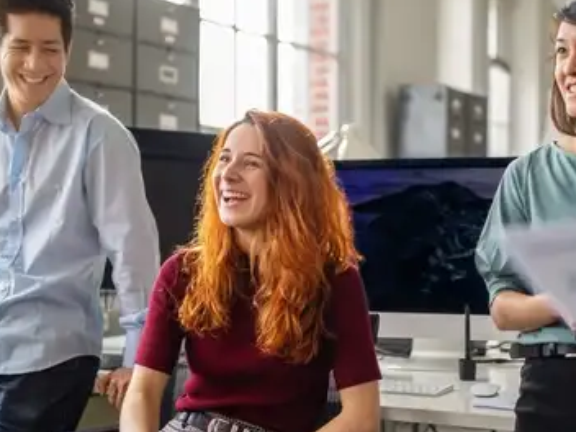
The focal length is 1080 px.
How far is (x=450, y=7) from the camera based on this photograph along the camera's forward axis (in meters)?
8.17

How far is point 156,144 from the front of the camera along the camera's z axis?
9.53ft

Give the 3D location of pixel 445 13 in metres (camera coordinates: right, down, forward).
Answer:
(1.19, -1.52, 8.11)

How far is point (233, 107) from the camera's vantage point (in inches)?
213

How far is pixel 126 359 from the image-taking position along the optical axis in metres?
2.23

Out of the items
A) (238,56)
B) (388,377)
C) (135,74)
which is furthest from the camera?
(238,56)

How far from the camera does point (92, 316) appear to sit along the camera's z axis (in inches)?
88.0

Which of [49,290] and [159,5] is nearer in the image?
[49,290]

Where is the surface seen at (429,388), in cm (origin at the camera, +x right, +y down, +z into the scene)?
(31, 38, 235)

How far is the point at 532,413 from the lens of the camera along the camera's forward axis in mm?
1584

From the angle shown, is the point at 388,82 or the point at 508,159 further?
the point at 388,82

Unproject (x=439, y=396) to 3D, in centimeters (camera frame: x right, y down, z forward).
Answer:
(33, 39, 231)

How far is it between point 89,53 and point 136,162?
5.21 feet

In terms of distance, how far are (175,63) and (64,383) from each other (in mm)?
2218

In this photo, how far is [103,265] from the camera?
2.34 meters

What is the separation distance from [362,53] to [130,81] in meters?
2.56

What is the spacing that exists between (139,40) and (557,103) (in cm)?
242

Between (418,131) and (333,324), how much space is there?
4483mm

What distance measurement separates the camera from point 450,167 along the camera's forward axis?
2.66m

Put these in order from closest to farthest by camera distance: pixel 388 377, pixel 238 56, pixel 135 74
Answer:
1. pixel 388 377
2. pixel 135 74
3. pixel 238 56

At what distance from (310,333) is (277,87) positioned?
13.0 feet

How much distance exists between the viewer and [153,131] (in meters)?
2.90

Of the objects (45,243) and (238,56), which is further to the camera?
(238,56)
